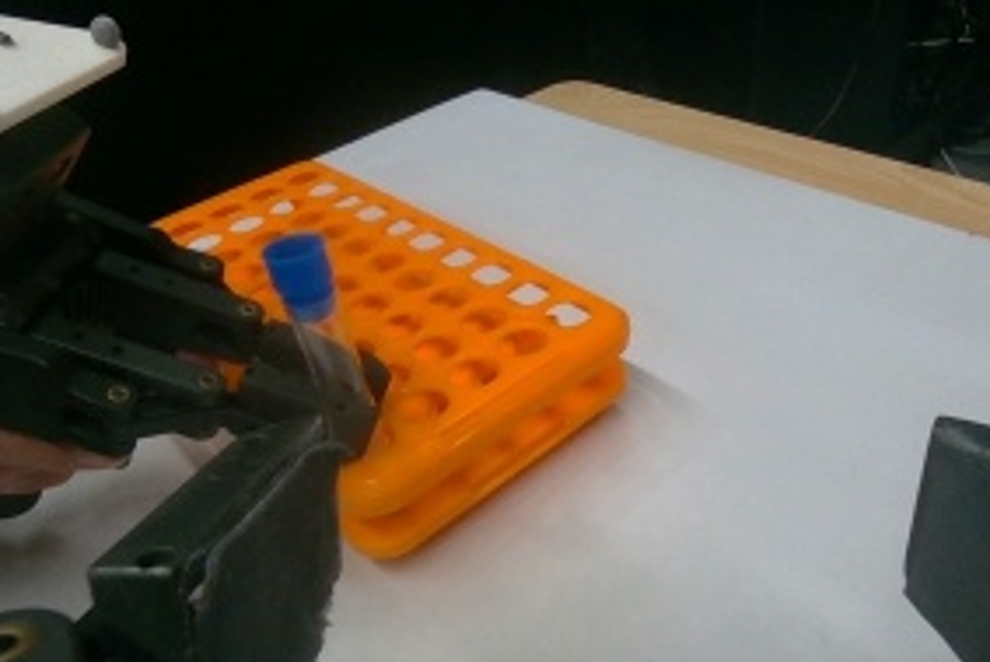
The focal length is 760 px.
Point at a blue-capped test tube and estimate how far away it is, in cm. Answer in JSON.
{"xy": [299, 267], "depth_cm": 19.0}
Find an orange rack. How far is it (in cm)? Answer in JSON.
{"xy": [501, 341], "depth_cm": 27.6}
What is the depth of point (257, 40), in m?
1.060
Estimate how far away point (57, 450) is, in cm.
21.3
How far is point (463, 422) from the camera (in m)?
0.245
